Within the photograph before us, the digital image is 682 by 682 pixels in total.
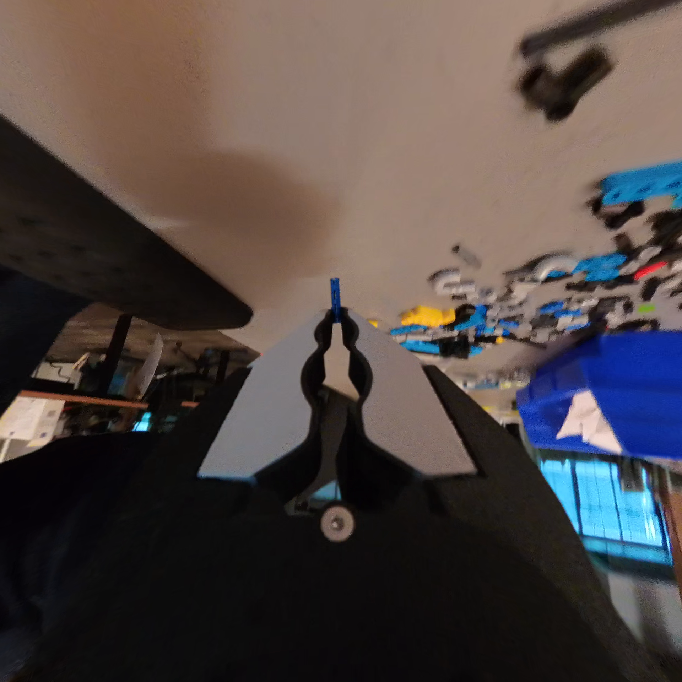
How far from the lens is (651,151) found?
3.93 inches

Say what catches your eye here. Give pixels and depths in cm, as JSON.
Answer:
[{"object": "small blue pin", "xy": [334, 299], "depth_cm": 15.1}]

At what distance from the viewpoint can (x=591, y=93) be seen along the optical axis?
8.5cm

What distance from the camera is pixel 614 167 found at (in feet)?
0.349

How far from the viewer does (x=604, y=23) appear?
6.9cm

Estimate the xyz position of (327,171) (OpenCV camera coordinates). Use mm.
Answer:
(-6, -70, 118)

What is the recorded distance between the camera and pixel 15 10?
7.8 centimetres

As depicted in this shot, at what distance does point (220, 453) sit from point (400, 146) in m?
0.117

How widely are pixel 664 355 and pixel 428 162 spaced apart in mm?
268

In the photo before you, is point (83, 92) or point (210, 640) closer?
point (210, 640)

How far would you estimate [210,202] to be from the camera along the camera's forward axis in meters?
0.141

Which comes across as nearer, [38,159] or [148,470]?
[148,470]

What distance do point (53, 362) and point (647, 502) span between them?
8.858 m

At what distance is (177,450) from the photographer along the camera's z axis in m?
0.069

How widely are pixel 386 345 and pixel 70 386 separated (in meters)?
2.571

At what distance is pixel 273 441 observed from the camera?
0.071m

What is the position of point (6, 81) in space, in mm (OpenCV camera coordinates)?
(-111, -86, 95)

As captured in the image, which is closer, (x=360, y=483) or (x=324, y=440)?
(x=360, y=483)
